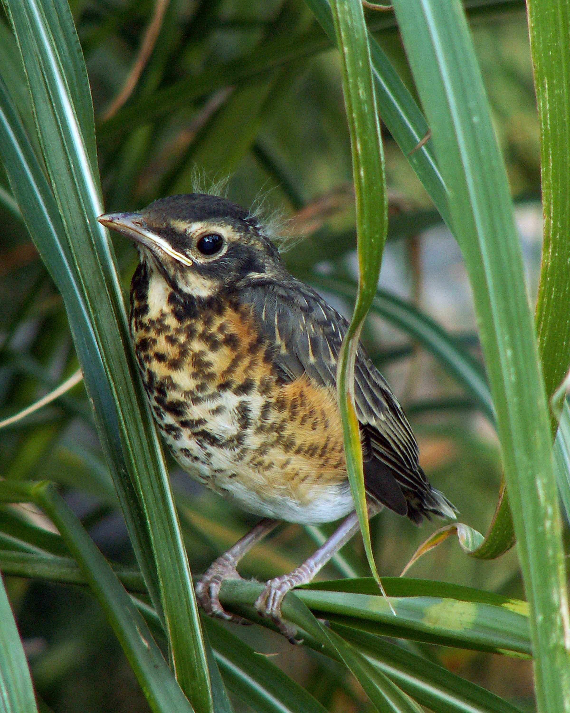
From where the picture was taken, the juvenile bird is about 12.9 inches away.
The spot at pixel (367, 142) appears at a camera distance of 8.9 inches.
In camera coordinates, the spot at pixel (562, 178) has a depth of 9.2 inches.
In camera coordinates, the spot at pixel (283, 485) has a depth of 13.4 inches.
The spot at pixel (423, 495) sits 14.9 inches from the camera.
